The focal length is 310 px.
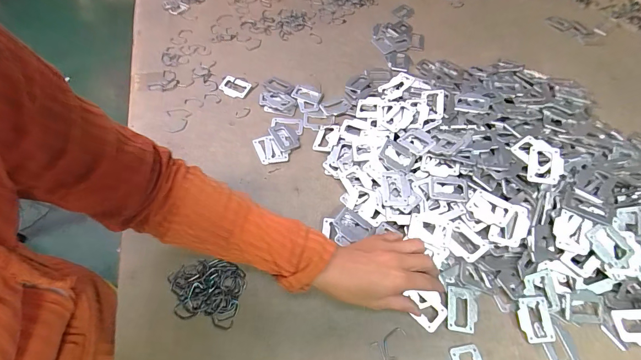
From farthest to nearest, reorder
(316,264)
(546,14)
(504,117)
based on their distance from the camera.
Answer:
1. (546,14)
2. (504,117)
3. (316,264)

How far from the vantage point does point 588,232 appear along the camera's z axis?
38.6 centimetres

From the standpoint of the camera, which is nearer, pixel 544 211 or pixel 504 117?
pixel 544 211

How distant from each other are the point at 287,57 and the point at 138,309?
1.628 feet

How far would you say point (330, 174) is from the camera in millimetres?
471

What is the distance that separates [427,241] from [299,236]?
0.175 meters

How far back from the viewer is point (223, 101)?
54.2 centimetres

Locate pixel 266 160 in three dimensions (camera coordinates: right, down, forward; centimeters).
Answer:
(-8.3, -3.0, 48.0)

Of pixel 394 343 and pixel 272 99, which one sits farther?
pixel 272 99

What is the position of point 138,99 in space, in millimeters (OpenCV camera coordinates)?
(-305, -135, 527)

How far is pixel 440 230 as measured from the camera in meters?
0.399

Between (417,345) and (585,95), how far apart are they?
1.623 feet

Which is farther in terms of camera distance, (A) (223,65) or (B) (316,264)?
(A) (223,65)

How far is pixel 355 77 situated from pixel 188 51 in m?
0.322

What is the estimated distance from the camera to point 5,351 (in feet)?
0.633

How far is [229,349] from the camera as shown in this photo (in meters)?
0.348

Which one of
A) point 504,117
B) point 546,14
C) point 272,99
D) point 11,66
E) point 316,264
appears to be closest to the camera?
point 11,66

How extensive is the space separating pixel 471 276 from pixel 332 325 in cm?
18.7

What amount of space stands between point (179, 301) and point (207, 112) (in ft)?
0.989

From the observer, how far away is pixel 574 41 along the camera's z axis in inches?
27.97

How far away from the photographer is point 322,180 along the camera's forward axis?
46.9 cm

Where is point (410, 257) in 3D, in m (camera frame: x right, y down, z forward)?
(0.097, 0.083, 0.339)

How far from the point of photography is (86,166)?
23.3 cm
